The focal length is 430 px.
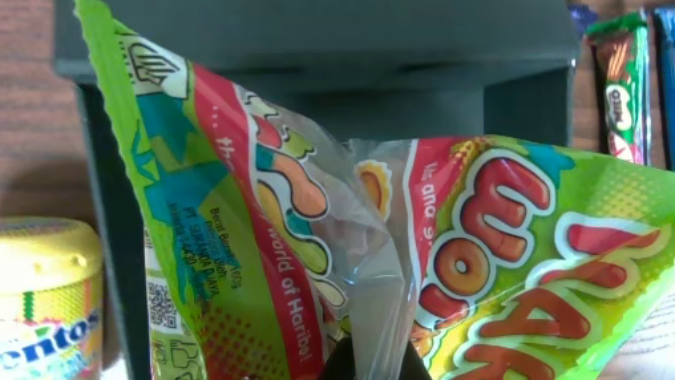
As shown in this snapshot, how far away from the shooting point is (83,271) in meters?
0.19

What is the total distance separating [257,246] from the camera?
4.44 inches

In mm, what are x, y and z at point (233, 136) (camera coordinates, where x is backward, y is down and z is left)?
(-112, -13, 26)

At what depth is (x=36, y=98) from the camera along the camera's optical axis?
21.9 centimetres

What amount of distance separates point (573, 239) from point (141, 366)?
158mm

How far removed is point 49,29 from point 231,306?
18.5 centimetres

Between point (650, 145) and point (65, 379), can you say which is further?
point (650, 145)

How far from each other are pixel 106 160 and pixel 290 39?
77 mm

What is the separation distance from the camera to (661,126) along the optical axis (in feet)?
0.94

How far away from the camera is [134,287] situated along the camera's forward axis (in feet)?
0.54

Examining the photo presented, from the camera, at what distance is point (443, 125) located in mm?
256

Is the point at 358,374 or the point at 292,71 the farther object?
the point at 292,71

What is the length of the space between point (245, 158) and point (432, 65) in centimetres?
9.7

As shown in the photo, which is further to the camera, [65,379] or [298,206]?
[65,379]

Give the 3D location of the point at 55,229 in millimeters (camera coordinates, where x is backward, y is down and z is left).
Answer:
(-193, 17, 121)

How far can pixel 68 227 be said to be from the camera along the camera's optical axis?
197mm

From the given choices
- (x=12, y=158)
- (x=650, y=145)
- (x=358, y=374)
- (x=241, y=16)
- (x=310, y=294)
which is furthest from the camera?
(x=650, y=145)

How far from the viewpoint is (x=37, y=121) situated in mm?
220

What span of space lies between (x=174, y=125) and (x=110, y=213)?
65mm

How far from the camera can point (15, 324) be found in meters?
0.17

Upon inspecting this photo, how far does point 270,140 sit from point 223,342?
52 mm

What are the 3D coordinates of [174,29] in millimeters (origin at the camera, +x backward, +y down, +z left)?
(-159, -56, 57)

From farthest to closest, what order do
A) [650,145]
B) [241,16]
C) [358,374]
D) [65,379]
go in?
[650,145]
[65,379]
[241,16]
[358,374]
